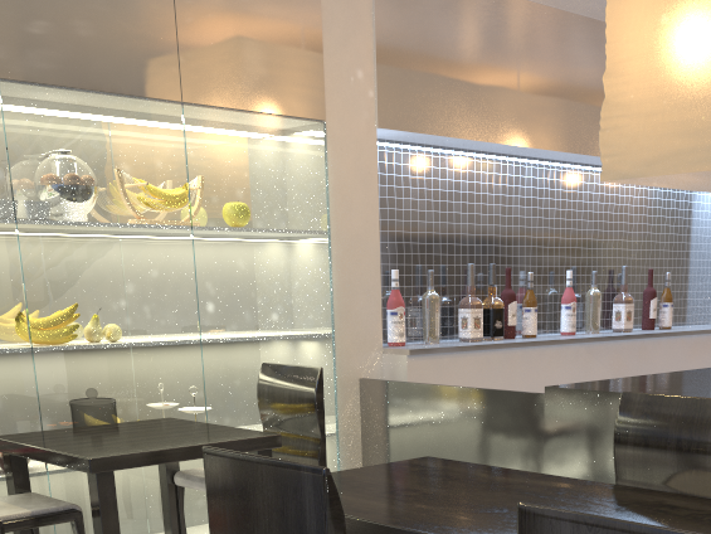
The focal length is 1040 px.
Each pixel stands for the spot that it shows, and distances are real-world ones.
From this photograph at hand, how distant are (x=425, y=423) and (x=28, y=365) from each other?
2.70ft

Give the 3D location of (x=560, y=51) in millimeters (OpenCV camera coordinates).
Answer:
(534, -525, 2935)

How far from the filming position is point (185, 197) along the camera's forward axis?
7.15 feet

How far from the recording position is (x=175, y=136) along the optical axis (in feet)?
7.13

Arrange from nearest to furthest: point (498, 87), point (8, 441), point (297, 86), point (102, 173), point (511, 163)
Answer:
point (8, 441) → point (102, 173) → point (297, 86) → point (498, 87) → point (511, 163)

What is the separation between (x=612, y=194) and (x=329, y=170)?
1.20 metres

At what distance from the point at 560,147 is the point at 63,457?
174 centimetres

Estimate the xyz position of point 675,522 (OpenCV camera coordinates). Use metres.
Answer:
(0.34, 0.26, 1.05)

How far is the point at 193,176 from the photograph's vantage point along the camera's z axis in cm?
219

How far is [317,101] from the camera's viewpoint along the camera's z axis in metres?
2.40

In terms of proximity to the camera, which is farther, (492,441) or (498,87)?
(498,87)

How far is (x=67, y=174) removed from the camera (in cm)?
203

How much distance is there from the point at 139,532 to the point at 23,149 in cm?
71

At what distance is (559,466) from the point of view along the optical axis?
200 cm

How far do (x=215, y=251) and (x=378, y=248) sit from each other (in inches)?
17.5

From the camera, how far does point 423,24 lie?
2.62 metres

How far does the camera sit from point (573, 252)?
318cm

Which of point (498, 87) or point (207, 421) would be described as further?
point (498, 87)

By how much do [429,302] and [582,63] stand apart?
80 cm

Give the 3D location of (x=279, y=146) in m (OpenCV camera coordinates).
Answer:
(-0.15, -0.22, 2.33)

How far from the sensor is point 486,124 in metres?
2.75

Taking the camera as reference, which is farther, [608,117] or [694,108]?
[608,117]

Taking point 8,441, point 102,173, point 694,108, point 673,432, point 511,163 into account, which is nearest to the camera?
point 673,432
